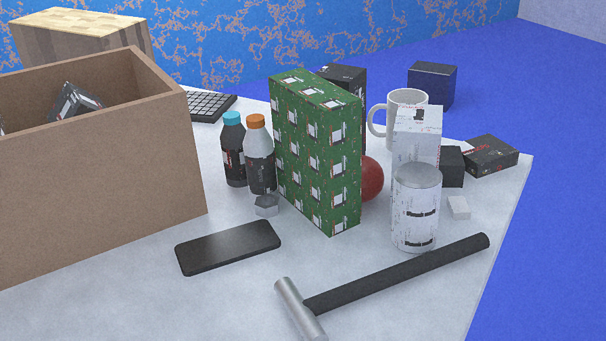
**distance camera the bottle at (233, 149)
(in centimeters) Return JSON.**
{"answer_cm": 90.3}

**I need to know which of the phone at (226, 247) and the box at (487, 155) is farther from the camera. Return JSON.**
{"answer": "box"}

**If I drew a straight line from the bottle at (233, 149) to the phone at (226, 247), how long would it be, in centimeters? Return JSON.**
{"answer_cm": 18.5}

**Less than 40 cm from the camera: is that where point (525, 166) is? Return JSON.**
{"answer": false}

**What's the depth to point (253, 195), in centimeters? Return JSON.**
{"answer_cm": 90.1}

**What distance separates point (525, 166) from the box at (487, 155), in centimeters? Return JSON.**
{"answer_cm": 7.9}

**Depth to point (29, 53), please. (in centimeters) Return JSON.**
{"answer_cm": 204.6}

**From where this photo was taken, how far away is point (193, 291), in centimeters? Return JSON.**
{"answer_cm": 73.3}

